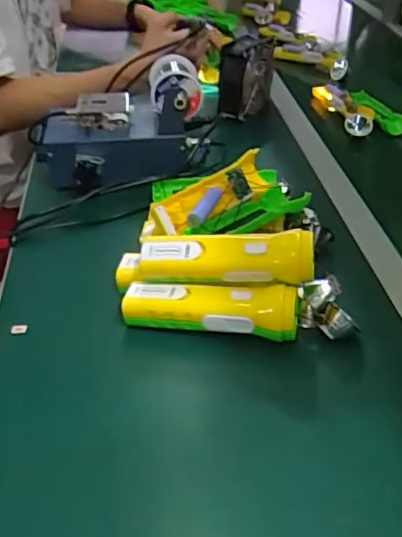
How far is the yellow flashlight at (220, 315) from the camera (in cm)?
51.9
